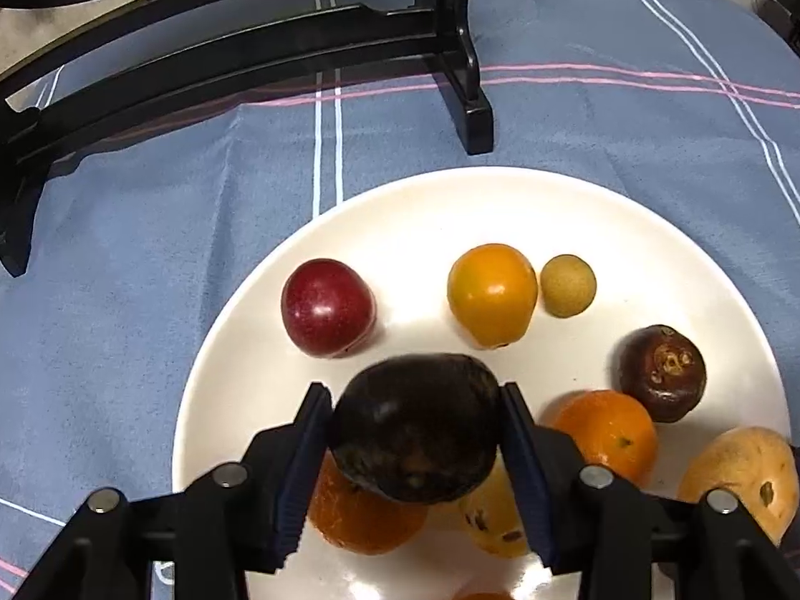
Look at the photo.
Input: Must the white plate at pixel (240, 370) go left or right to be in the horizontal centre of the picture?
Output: Right.
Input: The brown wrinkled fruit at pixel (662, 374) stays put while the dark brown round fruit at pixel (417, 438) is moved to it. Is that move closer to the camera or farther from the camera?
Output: Farther.
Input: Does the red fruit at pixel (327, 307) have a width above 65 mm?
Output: No.
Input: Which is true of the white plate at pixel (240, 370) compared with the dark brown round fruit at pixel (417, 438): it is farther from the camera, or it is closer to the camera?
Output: Farther.
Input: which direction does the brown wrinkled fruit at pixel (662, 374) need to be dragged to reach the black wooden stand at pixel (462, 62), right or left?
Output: Left.
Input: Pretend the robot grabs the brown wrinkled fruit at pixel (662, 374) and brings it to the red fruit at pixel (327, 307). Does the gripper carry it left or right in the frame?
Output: Left.
